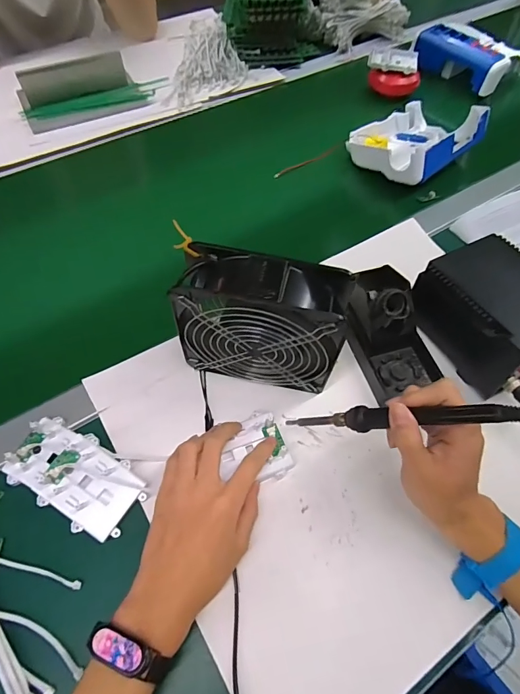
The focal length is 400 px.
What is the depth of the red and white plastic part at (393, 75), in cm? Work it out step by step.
Edges: (367, 76), (420, 76)
Real size ≈ 9.9 cm
Apparent size = 420 − 367 = 53 px
Distance = focal length × real size / apparent size = 400 × 9.9 / 53 = 74.7 cm
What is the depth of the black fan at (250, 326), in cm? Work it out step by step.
Edges: (170, 300), (345, 333)
Real size ≈ 17.2 cm
Apparent size = √((345 − 170)² + (333 − 300)²) = 178 px
Distance = focal length × real size / apparent size = 400 × 17.2 / 178 = 38.7 cm
